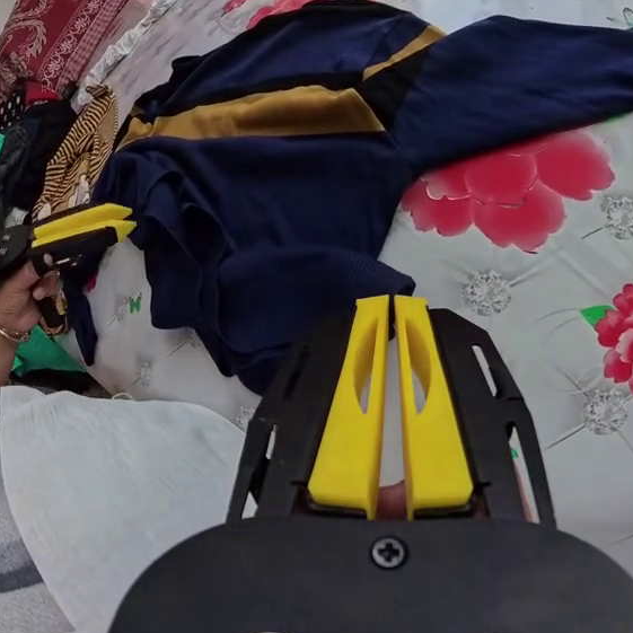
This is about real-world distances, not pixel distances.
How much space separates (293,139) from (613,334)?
31.2 cm

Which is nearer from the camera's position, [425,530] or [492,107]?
[425,530]

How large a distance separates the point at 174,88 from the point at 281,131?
0.906ft

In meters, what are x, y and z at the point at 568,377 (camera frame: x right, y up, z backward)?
(0.163, -0.042, -0.163)

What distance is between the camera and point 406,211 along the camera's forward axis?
0.227m

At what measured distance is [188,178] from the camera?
345mm

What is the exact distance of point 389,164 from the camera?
225 millimetres

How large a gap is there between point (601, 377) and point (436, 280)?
13.7 centimetres

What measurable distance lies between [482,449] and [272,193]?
0.936ft

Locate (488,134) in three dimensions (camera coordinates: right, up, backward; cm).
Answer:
(12.2, 13.7, -18.9)

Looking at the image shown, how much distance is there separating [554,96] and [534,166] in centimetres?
6.7

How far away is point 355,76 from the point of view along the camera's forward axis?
0.817ft

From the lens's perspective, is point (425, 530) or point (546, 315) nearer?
point (425, 530)

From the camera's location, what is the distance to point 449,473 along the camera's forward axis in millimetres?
58

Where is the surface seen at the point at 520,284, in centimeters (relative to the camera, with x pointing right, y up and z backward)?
(13.6, 2.1, -18.3)

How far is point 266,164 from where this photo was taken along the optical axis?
0.290 meters

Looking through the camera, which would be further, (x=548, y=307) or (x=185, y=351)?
(x=185, y=351)

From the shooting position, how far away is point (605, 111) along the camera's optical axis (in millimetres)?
140

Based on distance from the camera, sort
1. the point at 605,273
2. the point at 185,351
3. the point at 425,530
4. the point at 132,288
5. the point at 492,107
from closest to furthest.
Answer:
the point at 425,530 → the point at 605,273 → the point at 492,107 → the point at 185,351 → the point at 132,288

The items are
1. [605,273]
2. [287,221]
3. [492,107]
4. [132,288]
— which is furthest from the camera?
[132,288]

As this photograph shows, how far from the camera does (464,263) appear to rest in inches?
8.01

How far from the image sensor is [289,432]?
0.074 meters

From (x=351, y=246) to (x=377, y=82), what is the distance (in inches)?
5.70
